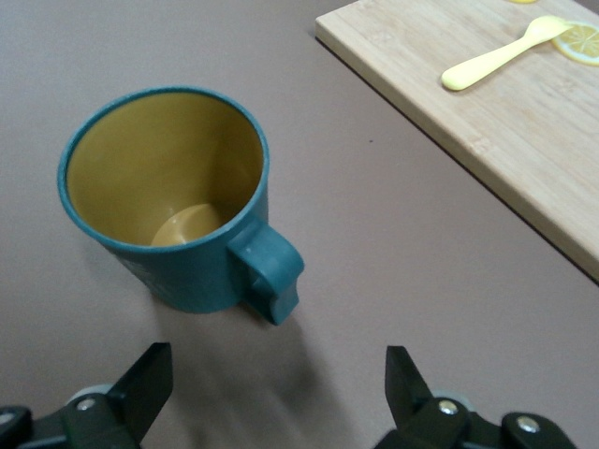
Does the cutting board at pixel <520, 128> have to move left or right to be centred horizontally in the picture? Left.
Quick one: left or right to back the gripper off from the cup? Right.
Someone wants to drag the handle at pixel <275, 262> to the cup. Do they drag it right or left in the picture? Left.
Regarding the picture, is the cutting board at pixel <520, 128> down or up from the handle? Up.
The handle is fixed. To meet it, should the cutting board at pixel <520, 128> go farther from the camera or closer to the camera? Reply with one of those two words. Closer.
